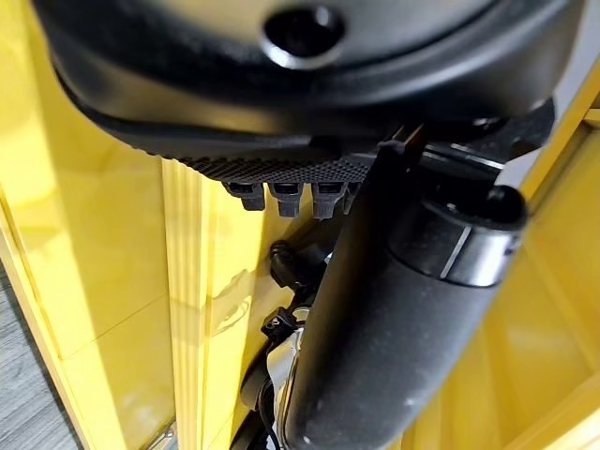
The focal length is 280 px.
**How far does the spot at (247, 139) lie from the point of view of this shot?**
Relative to the camera, the spot at (247, 139) sits at a depth of 62 mm.

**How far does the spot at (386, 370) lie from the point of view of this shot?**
Relative to the camera, the spot at (386, 370) sits at a depth of 73 mm.

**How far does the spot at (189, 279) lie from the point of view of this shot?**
Relative to the camera, the spot at (189, 279) sits at a depth of 328 mm.

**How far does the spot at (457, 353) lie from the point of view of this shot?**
Relative to the camera, the spot at (457, 353) sits at a depth of 70 mm.

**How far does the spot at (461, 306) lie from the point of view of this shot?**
Relative to the camera, the spot at (461, 306) sits at a depth of 61 mm.

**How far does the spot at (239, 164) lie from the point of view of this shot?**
Relative to the camera, the spot at (239, 164) sits at a depth of 83 mm.

